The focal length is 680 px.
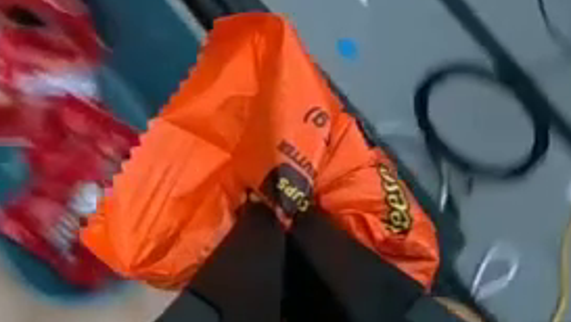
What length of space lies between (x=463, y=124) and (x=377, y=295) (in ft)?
5.28

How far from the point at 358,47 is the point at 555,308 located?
29.03 inches

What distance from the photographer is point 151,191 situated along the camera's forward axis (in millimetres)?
108

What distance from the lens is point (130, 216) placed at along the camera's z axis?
10.7 cm

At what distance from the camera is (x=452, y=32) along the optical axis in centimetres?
175.4

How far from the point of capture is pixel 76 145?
34.9 cm

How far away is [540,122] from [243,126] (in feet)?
4.76

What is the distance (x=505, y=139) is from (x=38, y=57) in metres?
1.46

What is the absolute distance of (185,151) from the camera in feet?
0.36

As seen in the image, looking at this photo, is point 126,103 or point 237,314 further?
point 126,103

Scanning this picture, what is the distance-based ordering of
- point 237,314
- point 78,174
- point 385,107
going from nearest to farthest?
1. point 237,314
2. point 78,174
3. point 385,107

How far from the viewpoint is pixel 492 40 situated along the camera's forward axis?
1801mm

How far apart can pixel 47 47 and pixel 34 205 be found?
0.09 m

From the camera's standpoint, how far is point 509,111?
1.70 m

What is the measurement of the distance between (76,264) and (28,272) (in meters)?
0.03

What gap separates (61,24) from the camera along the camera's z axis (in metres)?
0.37

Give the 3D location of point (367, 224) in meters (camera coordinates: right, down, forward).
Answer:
(0.012, 0.010, 0.109)

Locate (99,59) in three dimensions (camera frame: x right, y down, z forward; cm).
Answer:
(-11.2, -6.1, 39.6)

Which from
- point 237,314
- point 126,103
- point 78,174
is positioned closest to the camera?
point 237,314

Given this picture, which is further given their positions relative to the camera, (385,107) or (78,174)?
(385,107)

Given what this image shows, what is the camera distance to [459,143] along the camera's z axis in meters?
1.61

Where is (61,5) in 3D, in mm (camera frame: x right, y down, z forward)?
(-126, -88, 365)
